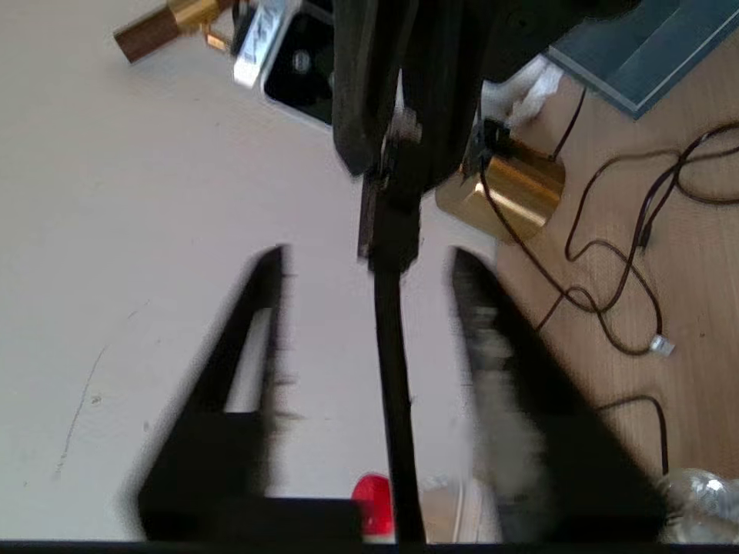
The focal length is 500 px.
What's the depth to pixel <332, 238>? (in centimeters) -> The depth is 58.7 cm.
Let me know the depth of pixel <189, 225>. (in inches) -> Somewhere near 20.3 in.
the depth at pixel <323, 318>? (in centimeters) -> About 54.2 cm.
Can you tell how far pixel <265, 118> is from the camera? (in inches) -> 24.0 in.
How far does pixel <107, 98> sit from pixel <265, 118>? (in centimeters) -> Estimated: 17.9 cm.
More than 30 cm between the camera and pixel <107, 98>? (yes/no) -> yes
